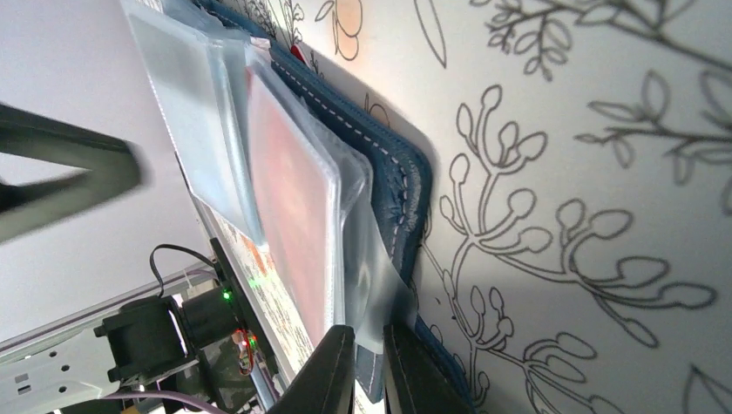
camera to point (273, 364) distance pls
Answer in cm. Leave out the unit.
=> 40.9
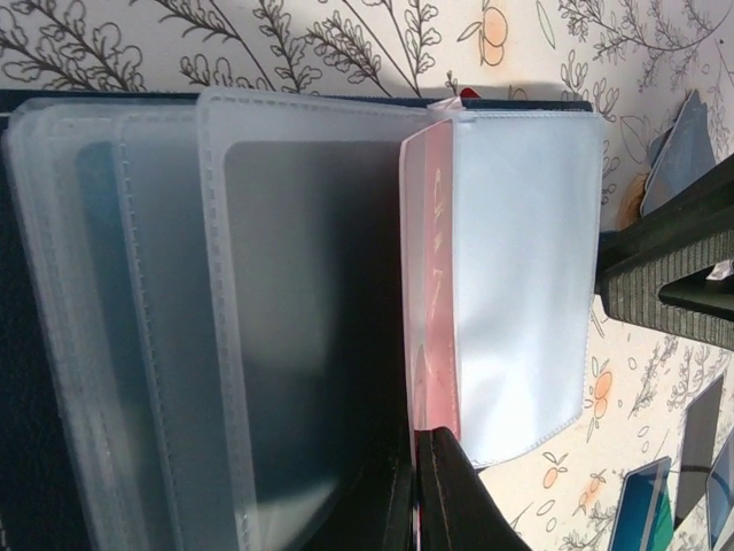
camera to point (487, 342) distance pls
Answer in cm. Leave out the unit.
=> 12.9
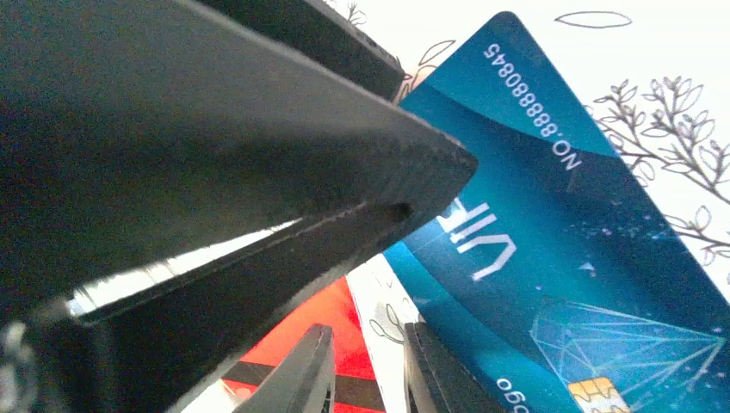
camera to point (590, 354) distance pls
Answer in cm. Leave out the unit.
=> 7.3
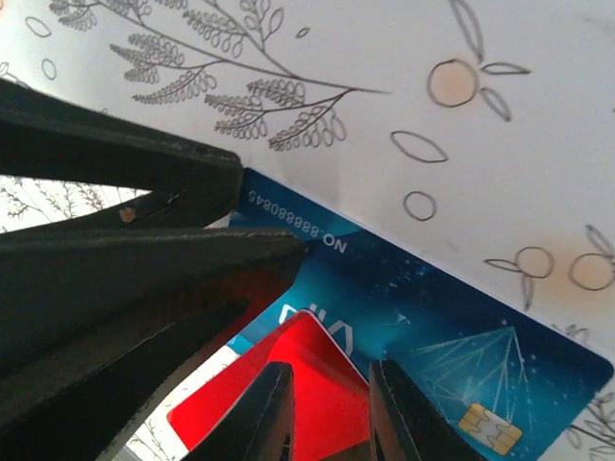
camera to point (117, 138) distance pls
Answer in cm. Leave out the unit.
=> 7.4
